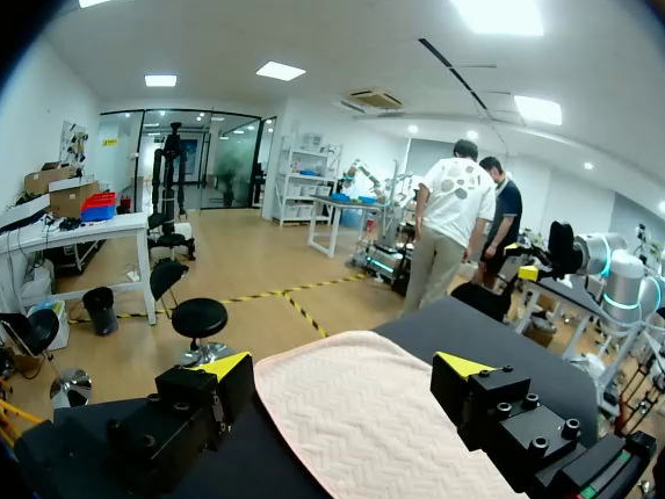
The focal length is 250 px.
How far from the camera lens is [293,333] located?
5.171 feet

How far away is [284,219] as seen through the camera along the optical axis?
3.971 m

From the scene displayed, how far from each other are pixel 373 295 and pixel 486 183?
1.429m

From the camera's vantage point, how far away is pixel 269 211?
4120 millimetres

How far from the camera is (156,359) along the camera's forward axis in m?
1.010

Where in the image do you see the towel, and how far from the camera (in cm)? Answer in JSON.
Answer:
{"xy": [376, 427], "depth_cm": 30.4}

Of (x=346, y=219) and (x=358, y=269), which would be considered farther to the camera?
(x=346, y=219)

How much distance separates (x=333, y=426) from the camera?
0.299m

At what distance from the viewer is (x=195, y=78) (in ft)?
7.806

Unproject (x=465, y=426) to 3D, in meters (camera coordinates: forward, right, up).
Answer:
(0.062, 0.048, -0.063)

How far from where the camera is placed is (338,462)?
0.240 m

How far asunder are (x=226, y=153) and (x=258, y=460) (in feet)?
15.265

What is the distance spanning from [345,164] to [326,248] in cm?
189.1

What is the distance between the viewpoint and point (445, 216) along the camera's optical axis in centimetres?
138.0

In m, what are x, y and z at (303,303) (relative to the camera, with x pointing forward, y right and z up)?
(1.953, -0.236, -0.436)

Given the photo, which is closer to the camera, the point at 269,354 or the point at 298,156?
the point at 269,354

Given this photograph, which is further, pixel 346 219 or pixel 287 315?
pixel 346 219

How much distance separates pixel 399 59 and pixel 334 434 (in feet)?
8.875
